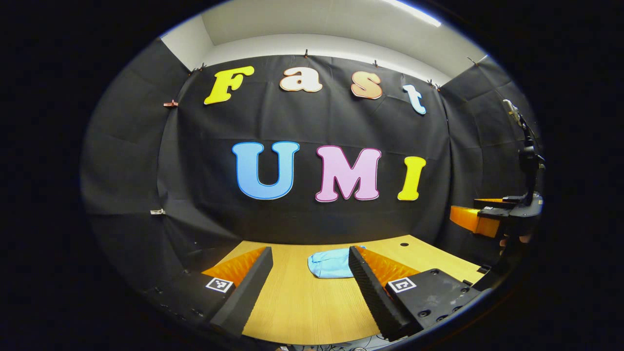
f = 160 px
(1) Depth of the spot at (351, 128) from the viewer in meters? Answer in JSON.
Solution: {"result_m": 0.758}
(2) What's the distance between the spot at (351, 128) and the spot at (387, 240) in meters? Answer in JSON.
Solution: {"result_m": 0.789}
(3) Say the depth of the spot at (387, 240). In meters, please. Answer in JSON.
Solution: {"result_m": 0.847}
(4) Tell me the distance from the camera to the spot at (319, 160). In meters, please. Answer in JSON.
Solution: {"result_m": 0.759}
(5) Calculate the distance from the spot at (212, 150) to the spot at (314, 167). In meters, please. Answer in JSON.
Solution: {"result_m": 0.553}
